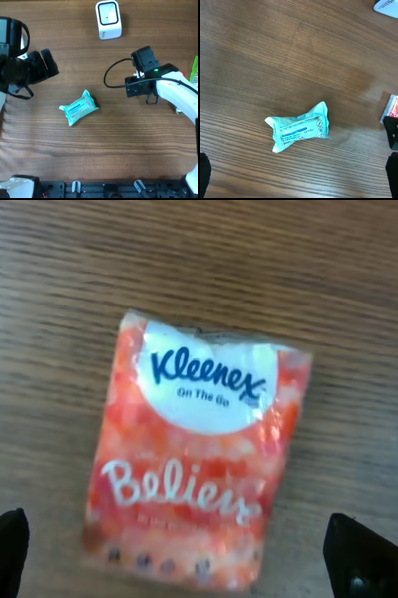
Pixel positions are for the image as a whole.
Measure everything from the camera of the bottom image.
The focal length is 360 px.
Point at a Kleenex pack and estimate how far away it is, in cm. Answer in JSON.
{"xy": [196, 449], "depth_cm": 9.4}
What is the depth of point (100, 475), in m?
0.097
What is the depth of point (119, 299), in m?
0.118
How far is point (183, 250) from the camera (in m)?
0.116
